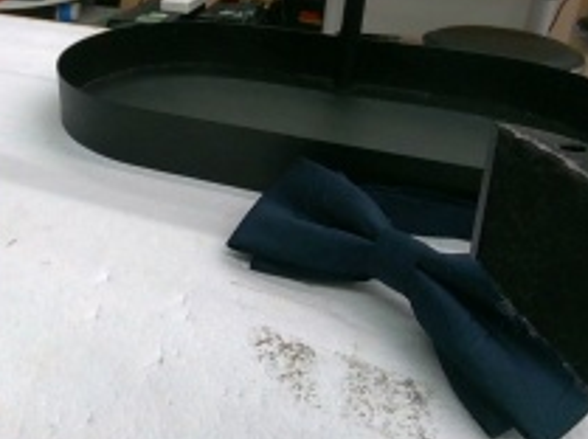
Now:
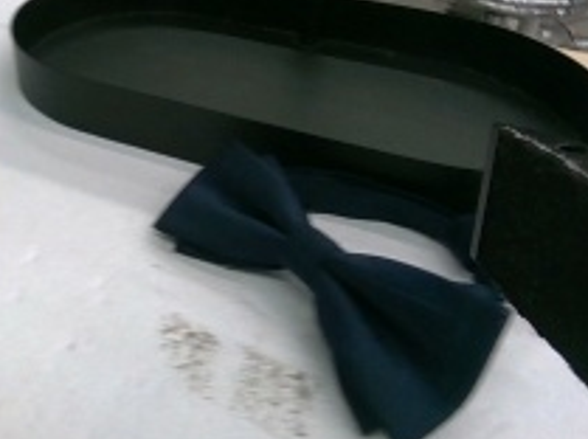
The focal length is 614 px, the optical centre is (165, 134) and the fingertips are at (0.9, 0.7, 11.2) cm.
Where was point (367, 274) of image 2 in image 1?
[467, 270]
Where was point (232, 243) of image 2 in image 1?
[314, 254]
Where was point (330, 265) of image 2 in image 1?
[426, 265]
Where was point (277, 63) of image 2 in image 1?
[317, 102]
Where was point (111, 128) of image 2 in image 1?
[165, 160]
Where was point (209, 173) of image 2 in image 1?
[277, 191]
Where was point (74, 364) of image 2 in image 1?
[168, 377]
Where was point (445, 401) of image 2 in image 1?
[577, 395]
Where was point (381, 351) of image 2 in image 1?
[498, 347]
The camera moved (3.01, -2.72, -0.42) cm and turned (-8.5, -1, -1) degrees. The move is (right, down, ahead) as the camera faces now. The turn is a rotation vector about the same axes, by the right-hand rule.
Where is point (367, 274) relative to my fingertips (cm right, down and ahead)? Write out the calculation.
Same point in image 1: (467, 270)
Lens distortion: small
With the camera's turn undone = (467, 270) rotated by (8.5, 1, 1) degrees = (472, 183)
Parallax in x = 472 - 367 = 105 px
Pixels from centre = 472 - 165 = 307 px
Depth = (focal length · move right - pixels from centre · move ahead) / parallax = (614 · 3.01 - 307 · (-0.42)) / 105 = (1848.14 - (-128.94)) / 105 = 1977.08 / 105 = 18.8 cm
Right of the camera = (x - centre x) · depth / focal length = (367 - 165) · 18.8 / 614 = 6.2 cm
Down from the camera = (y - centre y) · depth / focal length = (274 - 134) · 18.8 / 614 = 4.3 cm
From the fingertips = (right, down, depth) - fingertips = (6.2, 4.3, 18.8) - (0.9, 0.7, 11.2) = (5.3, 3.6, 7.6) cm
Between the fingers? no
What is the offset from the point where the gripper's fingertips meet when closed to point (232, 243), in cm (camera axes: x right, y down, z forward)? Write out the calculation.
Same point in image 1: (314, 254)
Lens distortion: small
With the camera's turn undone = (314, 254) rotated by (8.5, 1, 1) degrees = (321, 164)
Parallax in x = 321 - 232 = 89 px
Pixels from centre = 321 - 165 = 156 px
Depth = (focal length · move right - pixels from centre · move ahead) / parallax = (614 · 3.01 - 156 · (-0.42)) / 89 = (1848.14 - (-65.52)) / 89 = 1913.66 / 89 = 21.5 cm
Right of the camera = (x - centre x) · depth / focal length = (232 - 165) · 21.5 / 614 = 2.3 cm
Down from the camera = (y - centre y) · depth / focal length = (243 - 134) · 21.5 / 614 = 3.8 cm
From the fingertips = (right, down, depth) - fingertips = (2.3, 3.8, 21.5) - (0.9, 0.7, 11.2) = (1.4, 3.1, 10.3) cm
Between the fingers? no
